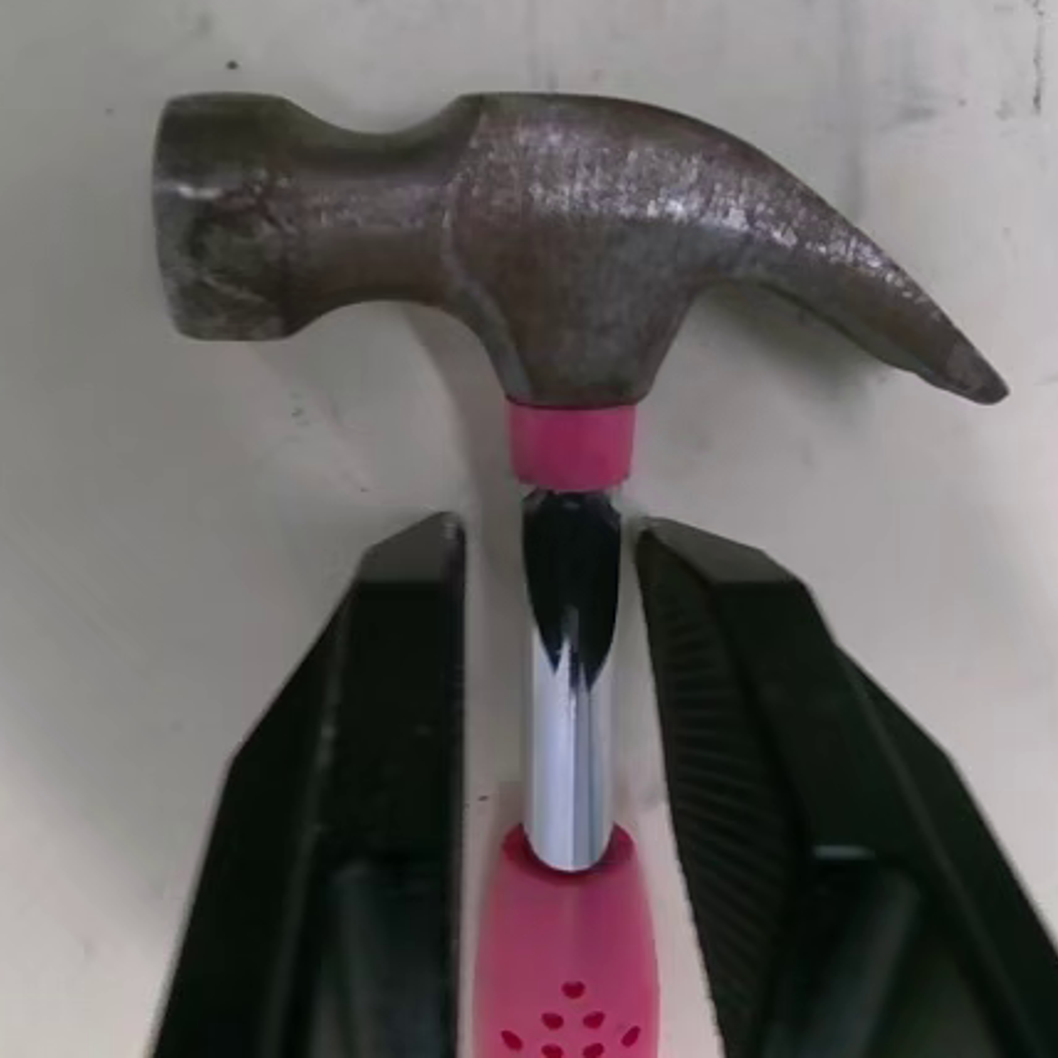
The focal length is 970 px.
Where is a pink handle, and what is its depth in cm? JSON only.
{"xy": [564, 977], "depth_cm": 10.7}
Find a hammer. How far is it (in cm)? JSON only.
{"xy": [564, 223], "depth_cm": 7.6}
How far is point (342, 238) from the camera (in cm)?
7.6
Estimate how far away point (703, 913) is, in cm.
8.2
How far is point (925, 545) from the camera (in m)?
0.105
